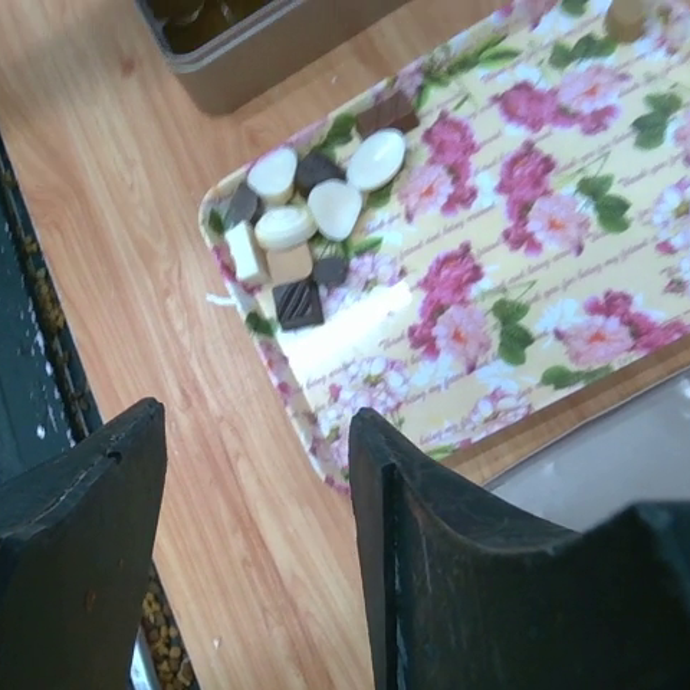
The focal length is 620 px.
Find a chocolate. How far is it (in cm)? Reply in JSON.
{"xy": [390, 115], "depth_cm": 37.1}
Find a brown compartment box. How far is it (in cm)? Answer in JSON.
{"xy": [292, 29], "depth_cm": 37.8}
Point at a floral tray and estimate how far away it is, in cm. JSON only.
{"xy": [618, 194], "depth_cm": 33.3}
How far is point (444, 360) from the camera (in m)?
0.341
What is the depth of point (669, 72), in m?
0.341
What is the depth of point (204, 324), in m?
0.393
